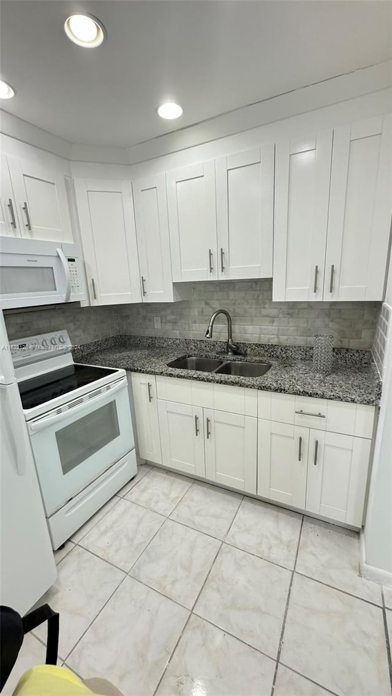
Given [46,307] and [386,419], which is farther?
[46,307]

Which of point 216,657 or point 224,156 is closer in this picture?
point 216,657

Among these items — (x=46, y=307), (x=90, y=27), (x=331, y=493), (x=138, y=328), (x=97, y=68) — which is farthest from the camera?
(x=138, y=328)

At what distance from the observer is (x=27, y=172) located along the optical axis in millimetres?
1697

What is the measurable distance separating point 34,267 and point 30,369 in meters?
0.71

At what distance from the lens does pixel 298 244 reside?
64.7 inches

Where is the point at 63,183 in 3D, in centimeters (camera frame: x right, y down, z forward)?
(-92, -114, 192)

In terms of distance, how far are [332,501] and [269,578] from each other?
55cm

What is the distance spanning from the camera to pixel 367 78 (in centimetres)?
135

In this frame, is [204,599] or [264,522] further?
[264,522]

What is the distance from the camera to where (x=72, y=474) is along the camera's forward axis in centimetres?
165

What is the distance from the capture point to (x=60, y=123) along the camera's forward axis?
1687 millimetres

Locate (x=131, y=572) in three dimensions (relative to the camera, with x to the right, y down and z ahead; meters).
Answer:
(-0.35, 1.22, 1.50)

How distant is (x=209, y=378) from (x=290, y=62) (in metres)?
1.65

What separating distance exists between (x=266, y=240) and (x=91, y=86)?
1191mm

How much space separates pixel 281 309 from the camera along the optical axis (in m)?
2.09

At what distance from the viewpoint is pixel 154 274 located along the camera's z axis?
85.7 inches

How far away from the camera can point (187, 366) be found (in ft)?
7.79

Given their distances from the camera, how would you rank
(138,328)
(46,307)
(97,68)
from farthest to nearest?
(138,328) > (46,307) > (97,68)

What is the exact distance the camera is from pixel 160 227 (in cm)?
205

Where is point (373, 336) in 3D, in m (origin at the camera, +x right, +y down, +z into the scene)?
(1.16, -0.07, 1.80)

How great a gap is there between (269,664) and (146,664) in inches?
19.7

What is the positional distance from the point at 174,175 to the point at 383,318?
5.30 feet
